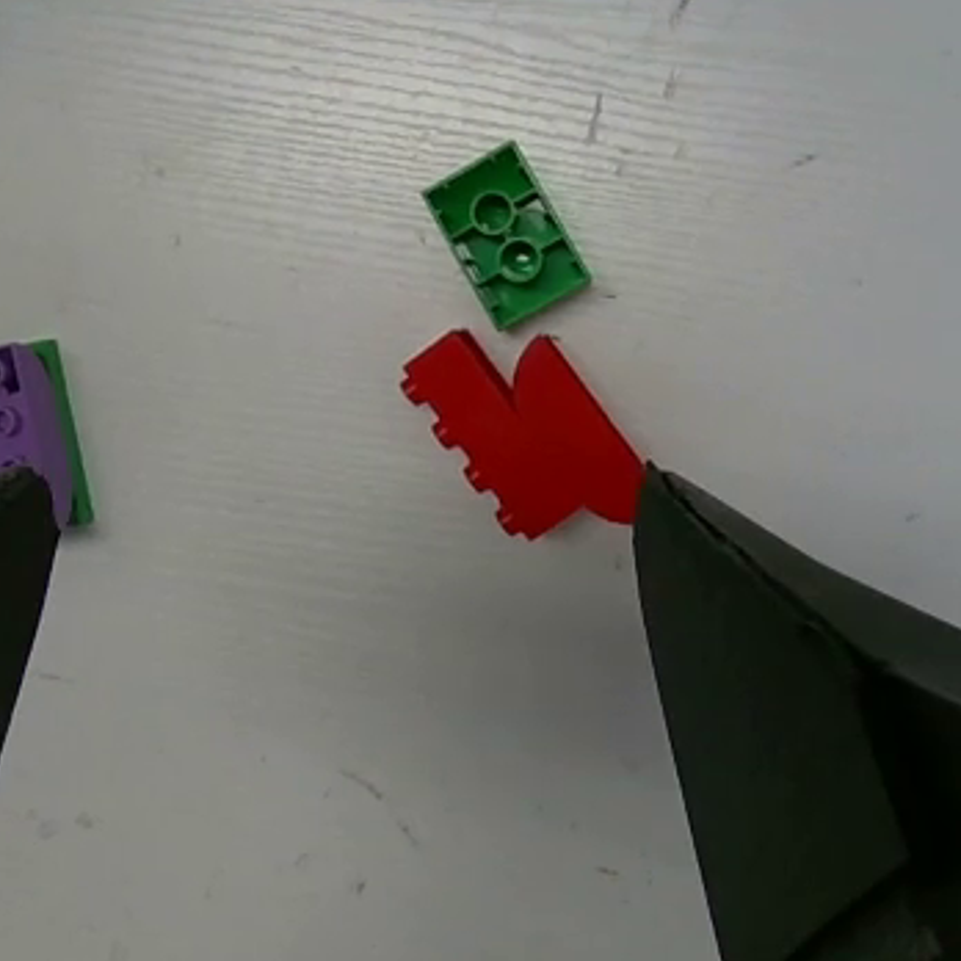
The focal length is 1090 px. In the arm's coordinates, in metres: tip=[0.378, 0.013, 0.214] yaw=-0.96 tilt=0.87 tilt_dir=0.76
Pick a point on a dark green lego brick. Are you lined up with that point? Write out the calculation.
Dark green lego brick: pixel (501, 225)
Spot straight below the gripper: (467, 413)
Gap right in the image ≈ 0.008 m
Gap up in the image ≈ 0.055 m
Image right, in the arm's axes = (cos(yaw), sin(yaw)) = (cos(-0.96), sin(-0.96)) = (0.574, -0.819)
Image up, in the arm's axes = (-sin(yaw), cos(yaw)) = (0.819, 0.574)
Move = gap right × image right + gap up × image up = 0.008 × (0.574, -0.819) + 0.055 × (0.819, 0.574) = (0.050, 0.025) m
Goal = tip + move = (0.378, 0.013) + (0.050, 0.025) = (0.428, 0.038) m
Distance to move = √(0.050² + 0.025²) = 0.056 m
Lined up (within 0.02 m)? 0.056 ≥ 0.02, so no
